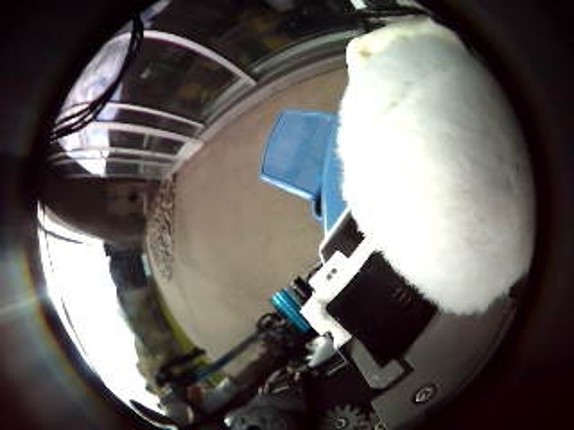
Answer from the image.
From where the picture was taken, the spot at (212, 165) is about 1.965 meters away.
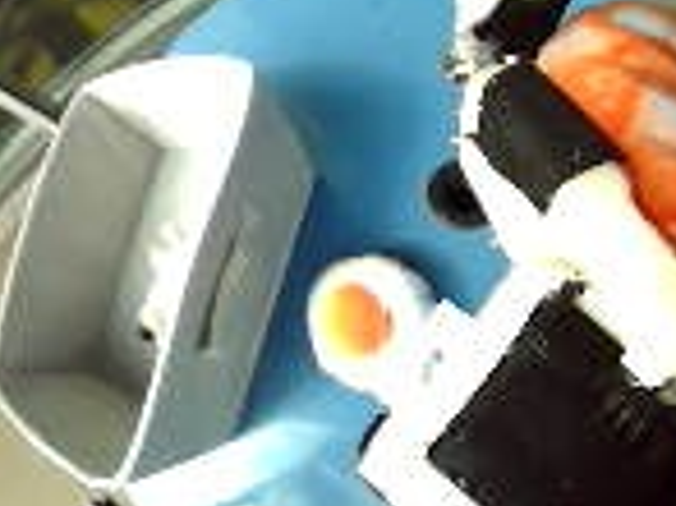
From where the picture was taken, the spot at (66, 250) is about 0.323 meters away.
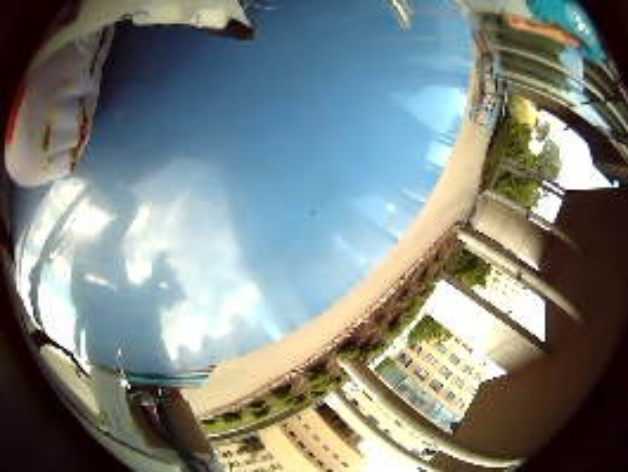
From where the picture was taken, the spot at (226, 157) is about 0.102 meters away.
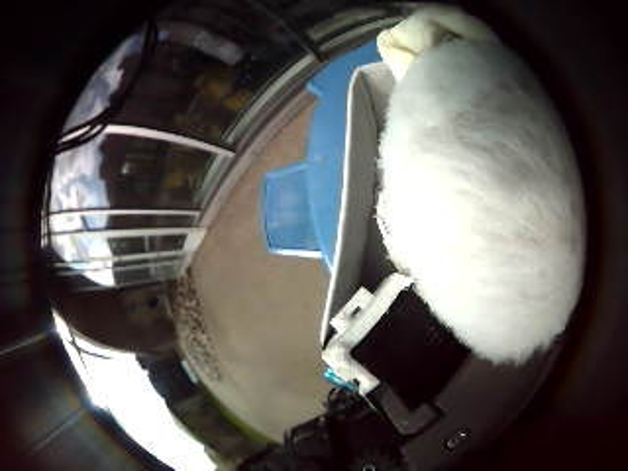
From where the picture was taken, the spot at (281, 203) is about 0.785 meters away.
